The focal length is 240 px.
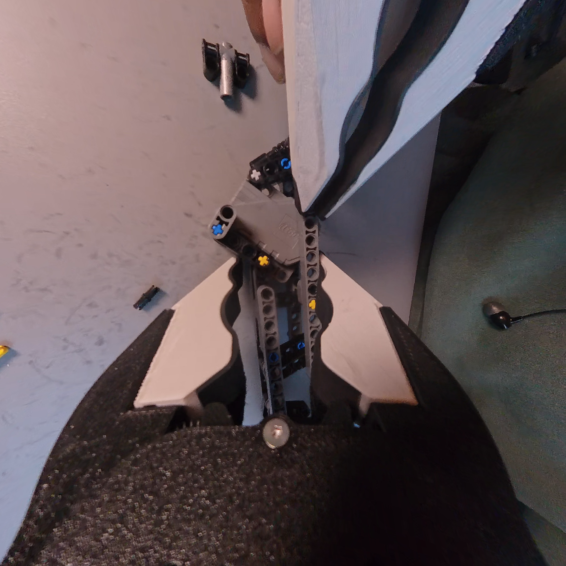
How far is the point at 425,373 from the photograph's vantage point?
0.070m

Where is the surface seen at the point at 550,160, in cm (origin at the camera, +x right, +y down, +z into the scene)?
(17.1, -7.9, 15.2)

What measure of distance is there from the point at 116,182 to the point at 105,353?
0.316 ft

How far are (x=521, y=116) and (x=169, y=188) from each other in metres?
0.245

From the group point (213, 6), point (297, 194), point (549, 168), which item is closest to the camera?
point (297, 194)

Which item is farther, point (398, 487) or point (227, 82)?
point (227, 82)

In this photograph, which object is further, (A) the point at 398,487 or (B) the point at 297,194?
(B) the point at 297,194

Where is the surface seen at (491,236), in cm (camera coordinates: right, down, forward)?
(15.4, -3.4, 17.5)

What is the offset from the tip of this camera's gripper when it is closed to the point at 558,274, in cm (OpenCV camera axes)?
(17.8, 0.9, 0.1)

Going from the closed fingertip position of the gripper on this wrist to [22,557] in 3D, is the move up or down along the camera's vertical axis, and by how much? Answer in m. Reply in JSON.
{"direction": "down", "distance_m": 0.060}

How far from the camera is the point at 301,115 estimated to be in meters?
0.072

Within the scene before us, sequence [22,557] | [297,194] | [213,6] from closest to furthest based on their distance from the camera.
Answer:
[22,557] < [297,194] < [213,6]

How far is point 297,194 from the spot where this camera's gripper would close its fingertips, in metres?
0.058

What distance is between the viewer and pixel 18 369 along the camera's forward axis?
124 mm

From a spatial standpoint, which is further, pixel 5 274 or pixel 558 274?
pixel 558 274

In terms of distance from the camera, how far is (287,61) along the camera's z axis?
0.213 feet

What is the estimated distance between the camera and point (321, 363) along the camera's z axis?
0.074 m

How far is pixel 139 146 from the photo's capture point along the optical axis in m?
0.123

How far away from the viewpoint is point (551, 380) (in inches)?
6.42

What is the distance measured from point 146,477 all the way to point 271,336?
76 mm

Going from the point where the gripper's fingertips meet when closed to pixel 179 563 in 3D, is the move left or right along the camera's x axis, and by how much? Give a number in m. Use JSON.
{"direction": "left", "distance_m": 0.016}

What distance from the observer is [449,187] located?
0.215 meters

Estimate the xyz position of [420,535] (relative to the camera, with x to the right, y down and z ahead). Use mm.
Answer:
(23, 42, 39)

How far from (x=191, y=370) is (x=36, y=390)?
0.127 meters

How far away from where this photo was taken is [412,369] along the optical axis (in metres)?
0.071

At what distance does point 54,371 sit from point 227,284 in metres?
0.114

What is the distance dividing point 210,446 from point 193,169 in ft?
0.447
